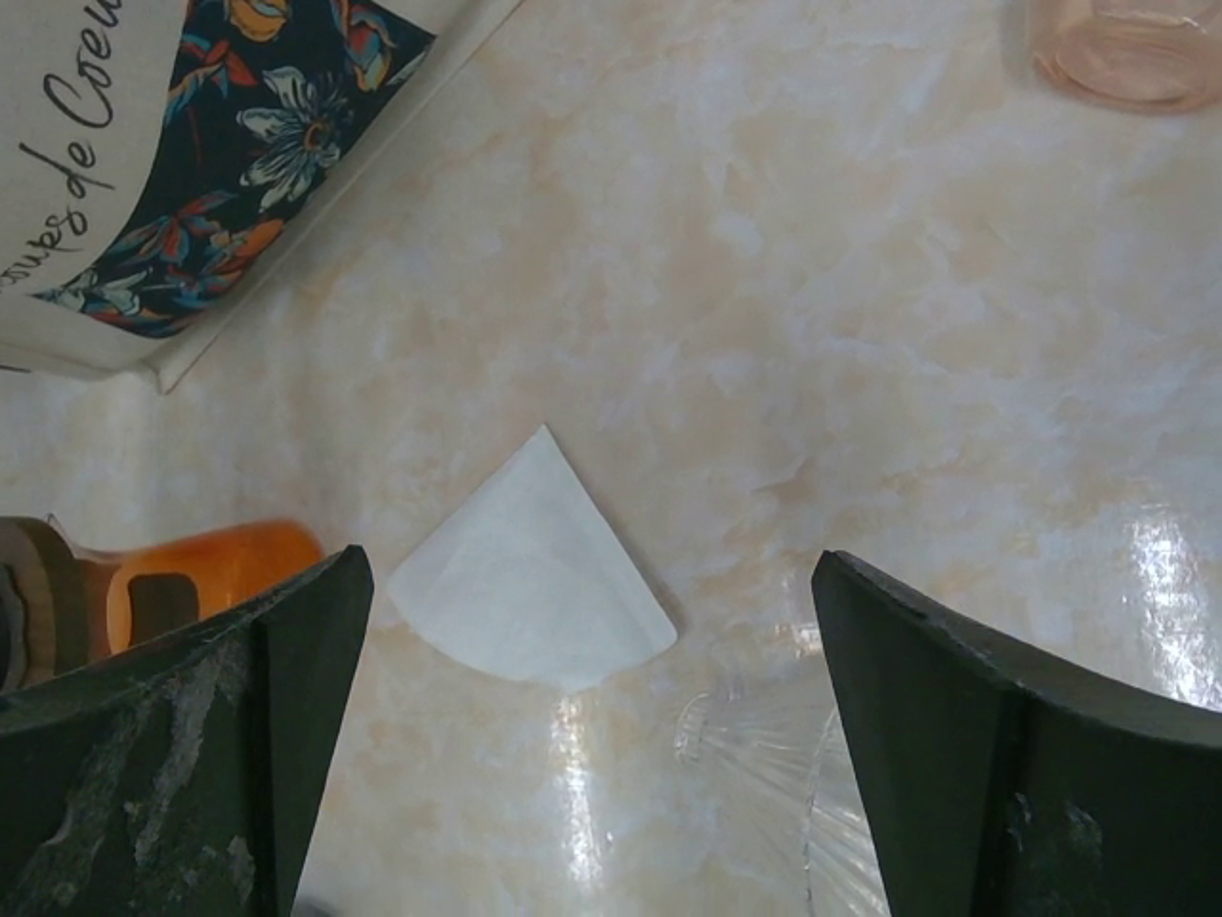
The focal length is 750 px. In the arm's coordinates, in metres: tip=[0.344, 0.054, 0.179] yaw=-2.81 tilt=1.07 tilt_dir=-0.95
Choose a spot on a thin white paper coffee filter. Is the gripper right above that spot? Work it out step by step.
Thin white paper coffee filter: pixel (524, 587)
Going straight down, the gripper lands at: (788, 565)
Gap right in the image ≈ -0.122 m
Gap up in the image ≈ -0.011 m
Image right, in the arm's axes = (cos(yaw), sin(yaw)) = (cos(-2.81), sin(-2.81)) = (-0.946, -0.326)
Image up, in the arm's axes = (-sin(yaw), cos(yaw)) = (0.326, -0.946)
Move = gap right × image right + gap up × image up = -0.122 × (-0.946, -0.326) + (-0.011) × (0.326, -0.946) = (0.112, 0.050) m
New position = tip + move = (0.344, 0.054) + (0.112, 0.050) = (0.456, 0.104) m
Length of the move = √(0.112² + 0.050²) = 0.123 m
Lined up (within 0.02 m)? 0.123 ≥ 0.02, so no
